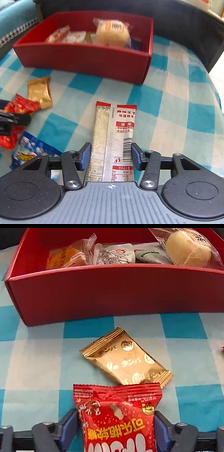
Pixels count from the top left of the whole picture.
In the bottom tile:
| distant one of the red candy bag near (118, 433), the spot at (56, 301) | The spot at (56, 301) |
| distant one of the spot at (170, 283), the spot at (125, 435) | The spot at (170, 283) |
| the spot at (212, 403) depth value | 7 inches |
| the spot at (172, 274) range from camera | 7 inches |
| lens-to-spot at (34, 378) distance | 7 inches |
